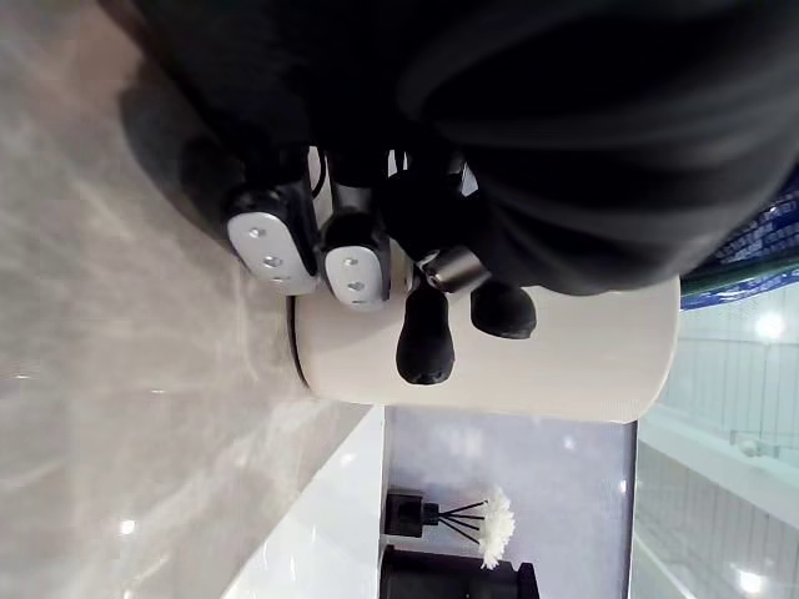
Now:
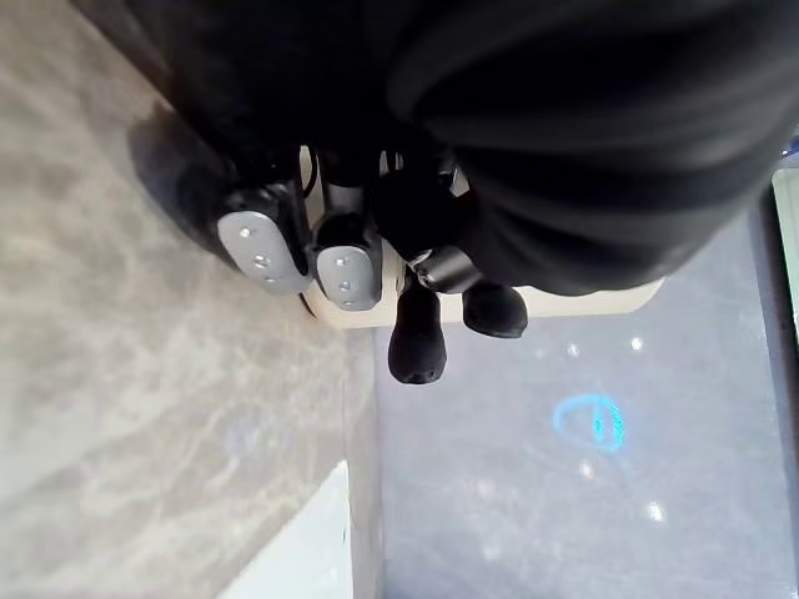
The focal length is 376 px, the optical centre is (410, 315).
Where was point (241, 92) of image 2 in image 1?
on the gripper
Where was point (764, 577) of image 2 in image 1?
[605, 478]
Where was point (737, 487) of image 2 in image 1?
[596, 427]
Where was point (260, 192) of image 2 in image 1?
on the gripper
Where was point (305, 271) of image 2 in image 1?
on the gripper
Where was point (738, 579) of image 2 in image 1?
[589, 477]
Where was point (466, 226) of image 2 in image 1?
on the gripper
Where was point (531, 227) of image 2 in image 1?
on the gripper
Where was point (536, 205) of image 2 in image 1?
on the gripper
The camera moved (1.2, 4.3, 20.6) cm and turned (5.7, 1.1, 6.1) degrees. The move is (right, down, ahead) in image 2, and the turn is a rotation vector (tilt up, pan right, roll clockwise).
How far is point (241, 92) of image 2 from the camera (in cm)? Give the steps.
Match in image 1: it moves with the camera, so can't triangulate
Estimated depth ≈ 6.5 cm
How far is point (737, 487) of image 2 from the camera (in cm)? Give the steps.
Match in image 1: (596, 427)
Lens distortion: small
Without the rotation = (596, 427) rotated by (-5.7, -1.1, -6.1) degrees = (606, 447)
Disparity in x = 606 - 737 = -131 px
Pixels from centre = 606 - 410 = 196 px
Depth = (focal length * move right - pixels from centre * move ahead) / disparity = (376 * 1.2 - 196 * 20.6) / (-131) = (451.2 - 4037.6) / (-131) = -3586.4 / (-131) = 27.4 cm
